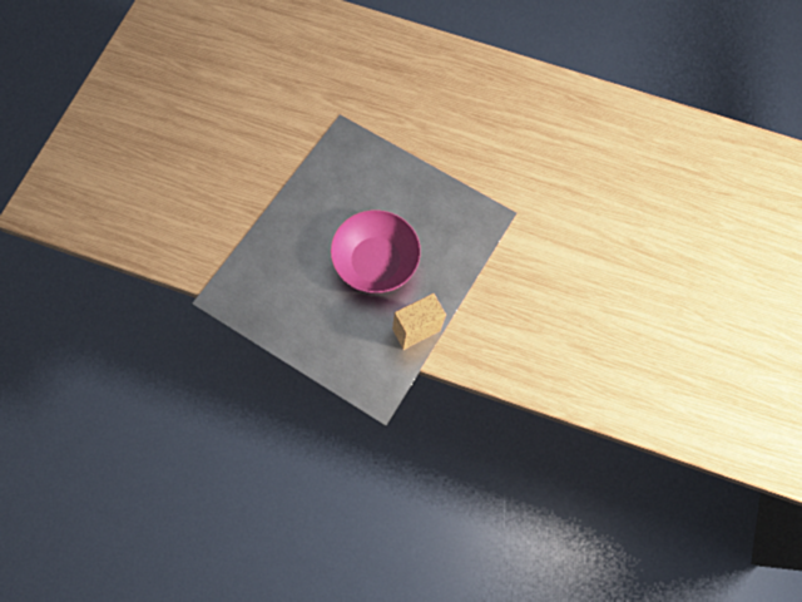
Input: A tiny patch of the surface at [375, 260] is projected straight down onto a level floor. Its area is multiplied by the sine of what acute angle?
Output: about 90 degrees
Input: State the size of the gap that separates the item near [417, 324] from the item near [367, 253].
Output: about 4.6 centimetres
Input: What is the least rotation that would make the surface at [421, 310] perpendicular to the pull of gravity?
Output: about 0 degrees
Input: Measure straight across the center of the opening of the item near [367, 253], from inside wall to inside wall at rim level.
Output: about 14.0 centimetres
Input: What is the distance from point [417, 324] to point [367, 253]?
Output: about 18.2 centimetres
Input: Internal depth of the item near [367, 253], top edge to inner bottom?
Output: about 3.7 centimetres
